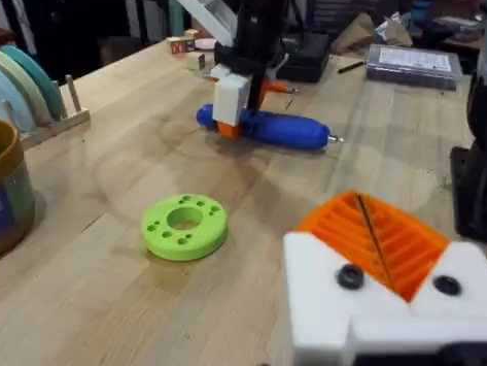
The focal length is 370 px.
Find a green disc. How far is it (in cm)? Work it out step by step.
Position in the image: (184, 222)
Opposite edges: (141, 227), (225, 227)
Apparent size = 225 - 141 = 84 px
Real size ≈ 8.5 cm
Distance from the camera = focal length × real size / apparent size = 370 × 8.5 / 84 = 37.4 cm
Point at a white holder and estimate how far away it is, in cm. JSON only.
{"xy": [72, 120], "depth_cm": 58.1}
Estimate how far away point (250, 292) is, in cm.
34.6
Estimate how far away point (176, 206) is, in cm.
40.9
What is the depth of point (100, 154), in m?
0.525
